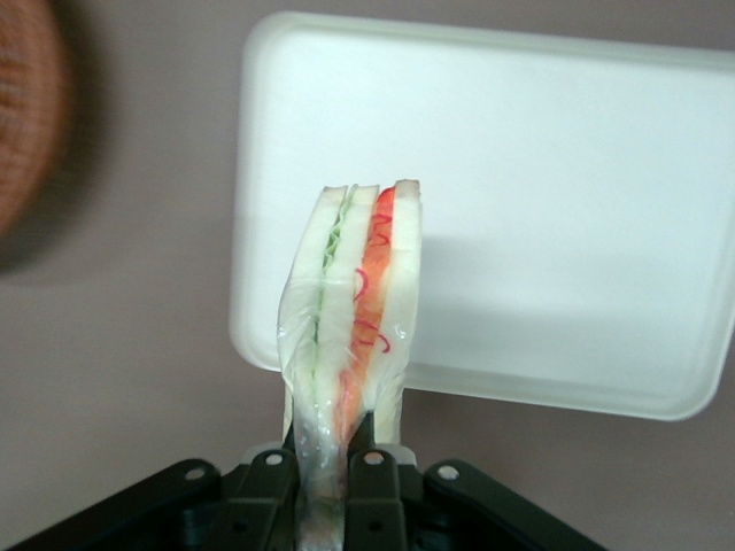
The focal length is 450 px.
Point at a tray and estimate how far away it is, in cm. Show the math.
Location: (552, 172)
Edges: (470, 395), (503, 34)
Apparent size = √((503 - 470)² + (395 - 34)²) = 363 px
Actual size ≈ 27.1 cm
Distance from the camera = focal length × actual size / apparent size = 450 × 27.1 / 363 = 33.6 cm
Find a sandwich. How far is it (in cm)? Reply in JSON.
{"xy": [351, 334], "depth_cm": 14.8}
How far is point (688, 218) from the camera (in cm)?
32.4
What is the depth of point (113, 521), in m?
0.09
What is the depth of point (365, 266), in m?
0.17
